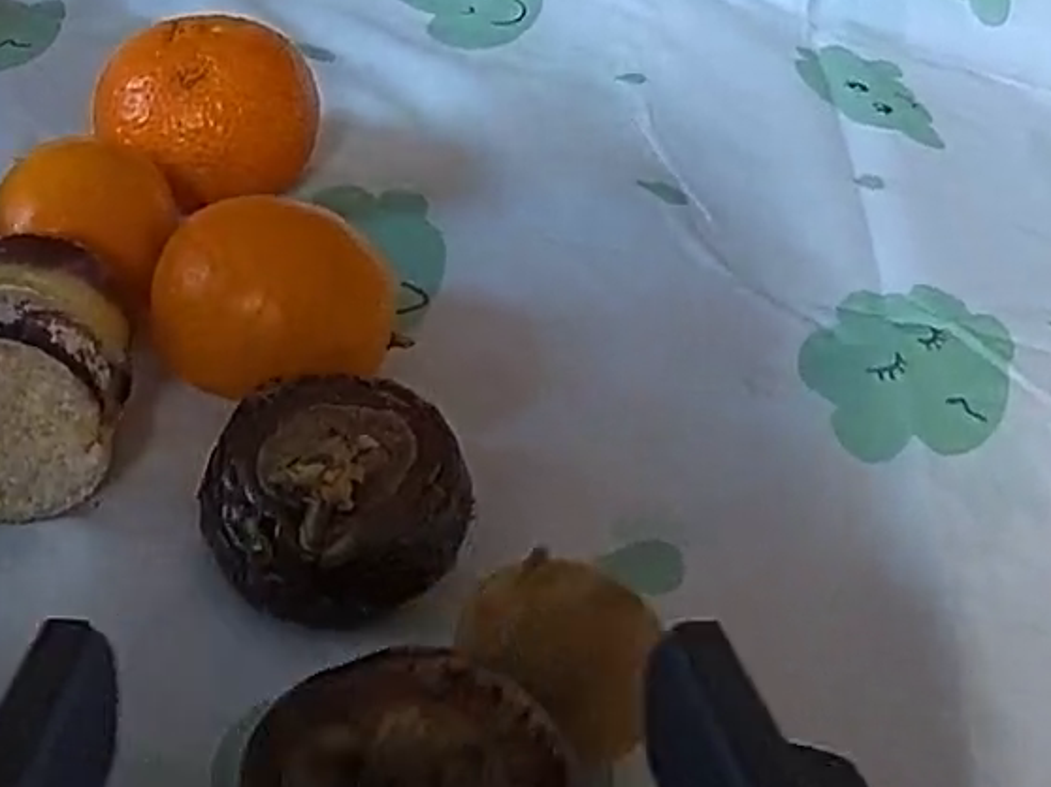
Which side of centre, right or left, is the only one the dark brown fruit seen at (334, 481) is present in?
=> left
When the orange seen at (270, 285) is dragged toward the photo's centre, which side of it trails, right or left?
=> left
